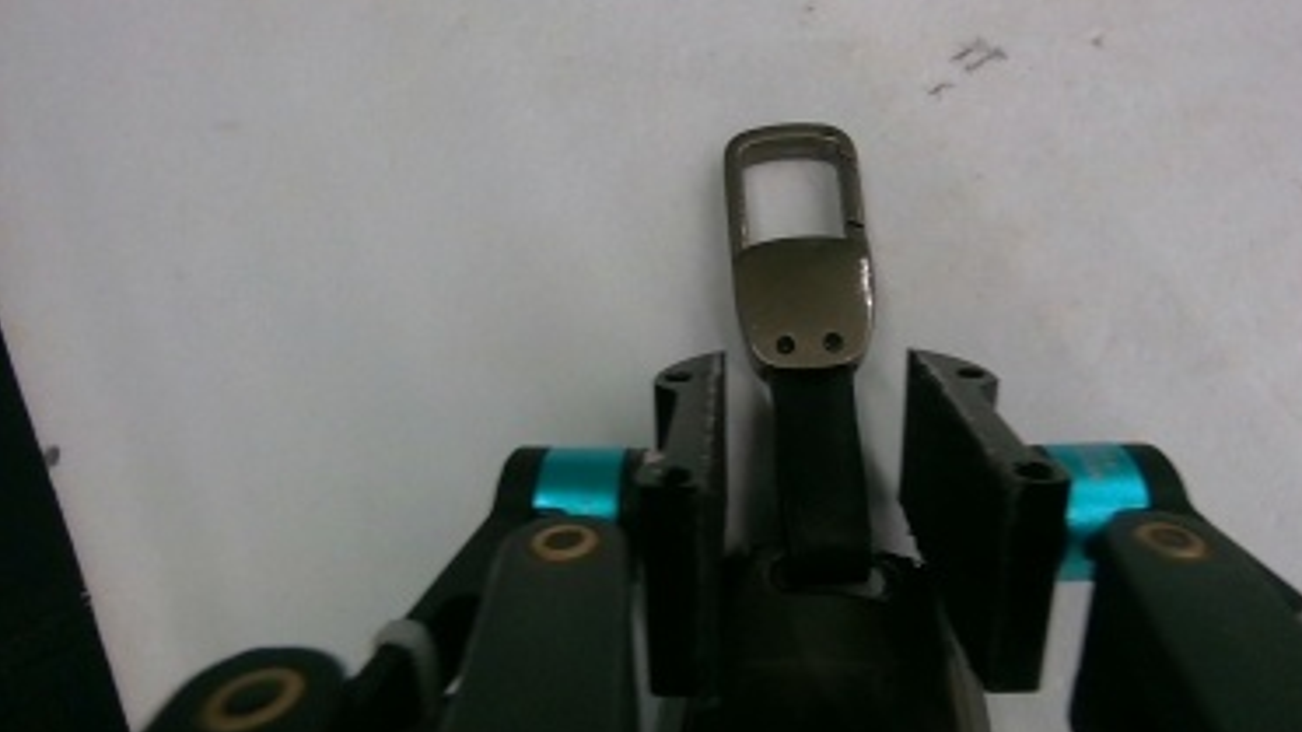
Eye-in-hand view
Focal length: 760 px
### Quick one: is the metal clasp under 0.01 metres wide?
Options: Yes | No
No

